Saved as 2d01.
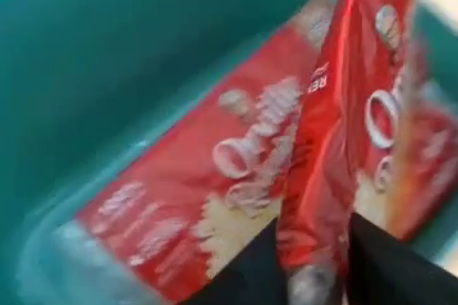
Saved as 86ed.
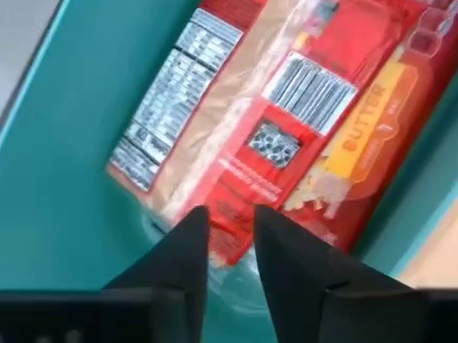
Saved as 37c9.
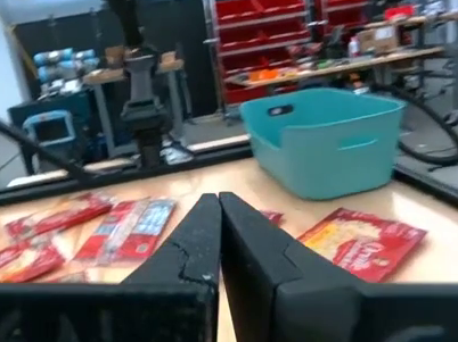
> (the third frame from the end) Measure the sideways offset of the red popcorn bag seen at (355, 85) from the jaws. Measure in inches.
Right by 0.3 in.
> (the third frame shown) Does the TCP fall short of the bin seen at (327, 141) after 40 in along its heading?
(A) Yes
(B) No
B
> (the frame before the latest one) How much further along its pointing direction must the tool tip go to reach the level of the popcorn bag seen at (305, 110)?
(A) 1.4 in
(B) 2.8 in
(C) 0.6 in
B
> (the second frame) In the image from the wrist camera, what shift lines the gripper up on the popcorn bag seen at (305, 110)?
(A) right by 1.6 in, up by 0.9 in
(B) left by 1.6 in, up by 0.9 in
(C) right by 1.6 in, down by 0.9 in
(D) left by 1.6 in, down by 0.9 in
A
